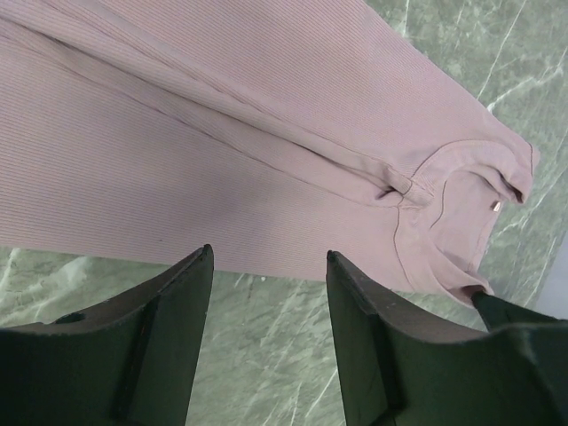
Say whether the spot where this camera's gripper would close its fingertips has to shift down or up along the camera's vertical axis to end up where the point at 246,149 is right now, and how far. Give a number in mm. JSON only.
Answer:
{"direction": "up", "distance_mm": 58}

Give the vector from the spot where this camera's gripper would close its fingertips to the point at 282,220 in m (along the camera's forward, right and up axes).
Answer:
(0.098, 0.006, 0.014)

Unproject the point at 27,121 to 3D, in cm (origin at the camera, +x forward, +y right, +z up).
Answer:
(15.3, -11.4, 4.2)

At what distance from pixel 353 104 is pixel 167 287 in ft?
0.655

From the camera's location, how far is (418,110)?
0.288m

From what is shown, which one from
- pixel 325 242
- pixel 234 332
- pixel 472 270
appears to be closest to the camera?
pixel 234 332

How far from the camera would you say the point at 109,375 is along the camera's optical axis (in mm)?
64

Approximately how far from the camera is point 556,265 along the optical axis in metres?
0.598

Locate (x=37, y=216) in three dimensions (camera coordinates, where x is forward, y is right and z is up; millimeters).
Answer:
(166, -118, 0)

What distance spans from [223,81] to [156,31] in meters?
0.041

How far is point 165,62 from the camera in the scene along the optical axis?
0.572 ft

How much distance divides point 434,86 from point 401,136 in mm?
52

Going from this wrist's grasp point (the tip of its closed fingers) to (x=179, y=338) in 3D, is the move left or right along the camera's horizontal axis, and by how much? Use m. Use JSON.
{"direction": "left", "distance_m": 0.025}

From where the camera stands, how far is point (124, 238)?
0.628ft

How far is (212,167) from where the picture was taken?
207 millimetres

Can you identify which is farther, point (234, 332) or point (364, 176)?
point (364, 176)

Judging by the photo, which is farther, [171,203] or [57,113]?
[171,203]

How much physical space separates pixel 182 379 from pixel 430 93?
0.285 m

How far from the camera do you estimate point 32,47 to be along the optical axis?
14.6 cm

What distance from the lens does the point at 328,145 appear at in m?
0.247

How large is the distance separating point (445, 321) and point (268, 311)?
0.661 feet

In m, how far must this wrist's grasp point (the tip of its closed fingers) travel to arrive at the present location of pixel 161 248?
0.086

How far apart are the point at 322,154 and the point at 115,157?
135 mm

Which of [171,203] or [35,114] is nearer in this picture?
[35,114]

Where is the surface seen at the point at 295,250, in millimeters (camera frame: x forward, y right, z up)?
(262, 10, -27)

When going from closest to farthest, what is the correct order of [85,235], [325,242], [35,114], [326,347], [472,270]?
[35,114] < [85,235] < [325,242] < [326,347] < [472,270]

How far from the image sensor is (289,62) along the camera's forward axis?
0.698 ft
